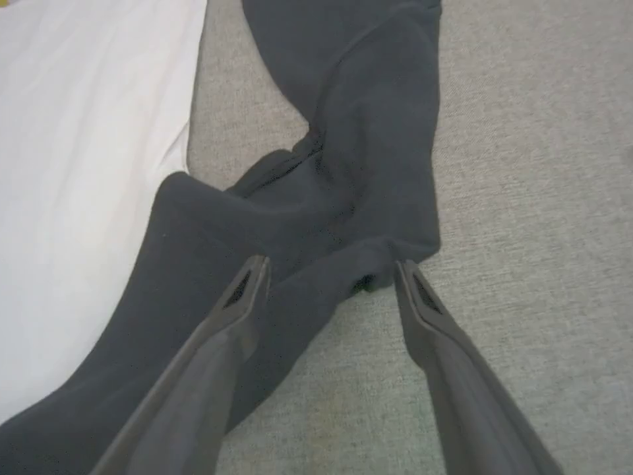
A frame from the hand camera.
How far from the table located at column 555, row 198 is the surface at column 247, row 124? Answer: Approx. 16.4 cm
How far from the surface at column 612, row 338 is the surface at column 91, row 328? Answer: Approx. 23.3 cm
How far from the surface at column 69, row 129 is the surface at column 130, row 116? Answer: Approx. 3.8 cm
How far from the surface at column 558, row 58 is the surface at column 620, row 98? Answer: Approx. 3.9 cm
